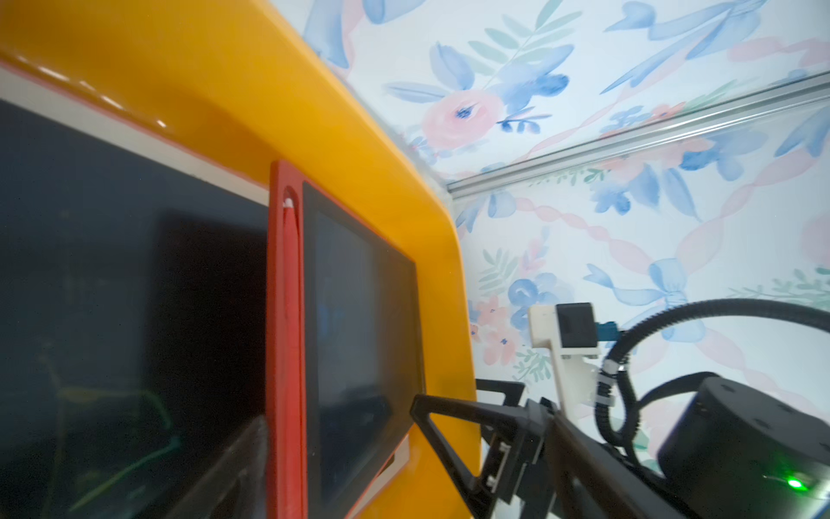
the red tablet left-right offset: 37 millimetres left
measured depth of the red tablet: 165 millimetres
